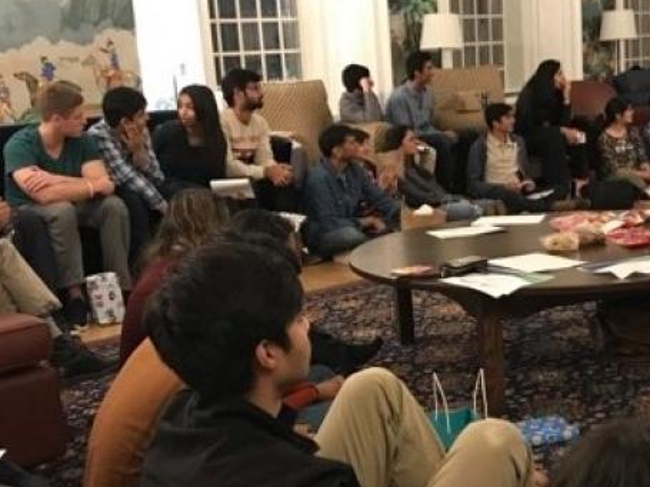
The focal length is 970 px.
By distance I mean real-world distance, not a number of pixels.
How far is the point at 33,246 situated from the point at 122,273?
48cm

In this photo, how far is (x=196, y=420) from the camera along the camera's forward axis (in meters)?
1.41

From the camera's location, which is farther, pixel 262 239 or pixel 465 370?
pixel 465 370

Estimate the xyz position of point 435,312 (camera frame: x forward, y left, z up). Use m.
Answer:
(4.35, -0.49, -0.31)

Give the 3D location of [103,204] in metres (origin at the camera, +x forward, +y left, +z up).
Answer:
(4.74, 1.06, 0.19)

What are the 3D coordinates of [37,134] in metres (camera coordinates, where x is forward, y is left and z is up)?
(4.67, 1.35, 0.51)

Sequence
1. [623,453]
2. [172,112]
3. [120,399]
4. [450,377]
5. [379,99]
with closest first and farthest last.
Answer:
1. [623,453]
2. [120,399]
3. [450,377]
4. [172,112]
5. [379,99]

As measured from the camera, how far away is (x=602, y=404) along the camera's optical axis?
122 inches

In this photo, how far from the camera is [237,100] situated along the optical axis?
5.81 meters

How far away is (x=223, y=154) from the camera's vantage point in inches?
217

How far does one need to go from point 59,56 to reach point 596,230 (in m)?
3.90

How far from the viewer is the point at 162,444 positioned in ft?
4.71

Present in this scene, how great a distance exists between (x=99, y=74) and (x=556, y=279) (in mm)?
4161

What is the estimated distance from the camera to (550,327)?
158 inches

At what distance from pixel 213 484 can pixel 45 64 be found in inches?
208

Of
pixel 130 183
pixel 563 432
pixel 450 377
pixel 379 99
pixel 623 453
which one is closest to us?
pixel 623 453

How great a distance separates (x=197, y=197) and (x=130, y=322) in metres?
0.41

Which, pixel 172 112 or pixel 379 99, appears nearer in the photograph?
pixel 172 112

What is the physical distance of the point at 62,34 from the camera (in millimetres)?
6184

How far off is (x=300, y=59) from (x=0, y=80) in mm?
2551

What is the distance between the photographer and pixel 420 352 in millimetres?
3835

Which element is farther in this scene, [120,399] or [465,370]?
[465,370]

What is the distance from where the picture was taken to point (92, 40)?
631 centimetres
